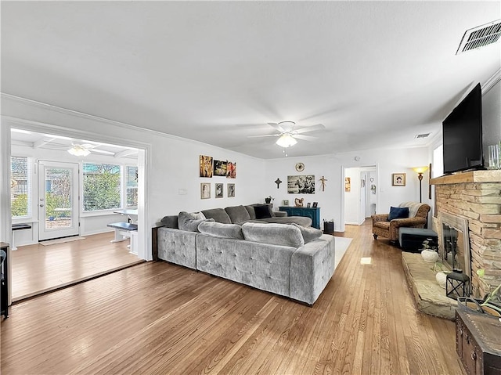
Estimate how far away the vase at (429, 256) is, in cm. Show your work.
Edge pixels: (421, 255), (438, 255)
True size: about 26.3 cm
Size in the image = 438 - 421 = 17 px
Focal length: about 220 px
Depth = focal length * true size / size in the image = 220 * 26.3 / 17 = 340.4 cm
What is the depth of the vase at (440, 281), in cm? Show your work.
Edge pixels: (443, 271), (442, 287)
True size: about 18.9 cm
Size in the image = sqrt((443 - 442)^2 + (287 - 271)^2) = 16 px
Depth = focal length * true size / size in the image = 220 * 18.9 / 16 = 259.9 cm
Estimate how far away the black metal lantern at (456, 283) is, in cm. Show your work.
Edge pixels: (456, 270), (456, 299)
True size: about 30.9 cm
Size in the image = 299 - 270 = 29 px
Depth = focal length * true size / size in the image = 220 * 30.9 / 29 = 234.4 cm
